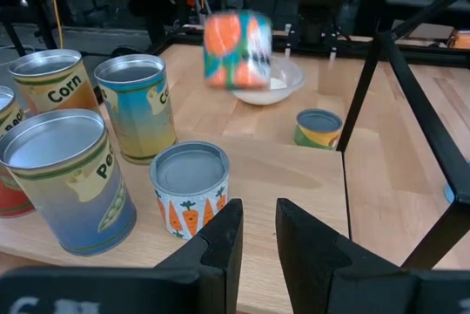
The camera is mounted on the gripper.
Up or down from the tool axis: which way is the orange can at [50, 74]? up
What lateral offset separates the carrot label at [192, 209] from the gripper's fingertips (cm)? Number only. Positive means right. -3.9
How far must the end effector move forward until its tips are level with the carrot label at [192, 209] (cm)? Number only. 8.7
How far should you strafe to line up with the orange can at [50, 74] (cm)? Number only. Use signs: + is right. -18.4
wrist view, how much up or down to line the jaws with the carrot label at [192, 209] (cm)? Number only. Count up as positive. -5.1
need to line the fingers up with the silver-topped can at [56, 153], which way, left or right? left
